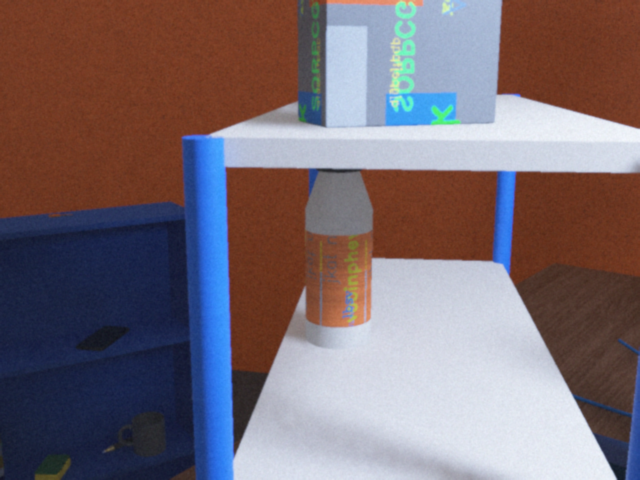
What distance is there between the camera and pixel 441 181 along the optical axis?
9.351 ft

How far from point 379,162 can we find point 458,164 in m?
0.029

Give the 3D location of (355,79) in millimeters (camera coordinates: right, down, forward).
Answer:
(15, -68, 318)

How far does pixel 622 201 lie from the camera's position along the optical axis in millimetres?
2717

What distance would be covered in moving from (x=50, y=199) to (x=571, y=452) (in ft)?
10.443

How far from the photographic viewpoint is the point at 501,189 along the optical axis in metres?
0.680

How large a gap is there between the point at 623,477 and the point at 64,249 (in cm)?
150.0

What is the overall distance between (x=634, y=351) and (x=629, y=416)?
0.188 meters

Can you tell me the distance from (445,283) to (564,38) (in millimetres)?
2272

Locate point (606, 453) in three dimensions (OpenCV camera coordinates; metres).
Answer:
(0.244, 0.182, 0.637)

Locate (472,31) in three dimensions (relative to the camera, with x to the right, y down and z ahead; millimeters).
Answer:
(67, -92, 331)

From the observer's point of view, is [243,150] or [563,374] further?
[563,374]

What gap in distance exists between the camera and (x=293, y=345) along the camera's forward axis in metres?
0.493

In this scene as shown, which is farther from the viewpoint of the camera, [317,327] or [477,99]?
[317,327]

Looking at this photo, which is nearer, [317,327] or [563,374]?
[317,327]

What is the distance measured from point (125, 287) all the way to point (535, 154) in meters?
1.761

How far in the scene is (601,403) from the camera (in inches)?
30.79

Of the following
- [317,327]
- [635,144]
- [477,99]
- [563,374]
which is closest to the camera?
[635,144]

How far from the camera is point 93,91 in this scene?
3093 mm

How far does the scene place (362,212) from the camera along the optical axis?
47.1 centimetres

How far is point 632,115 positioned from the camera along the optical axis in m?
2.645

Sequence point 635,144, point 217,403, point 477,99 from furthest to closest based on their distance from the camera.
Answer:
point 477,99
point 217,403
point 635,144

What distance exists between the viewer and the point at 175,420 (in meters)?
2.079
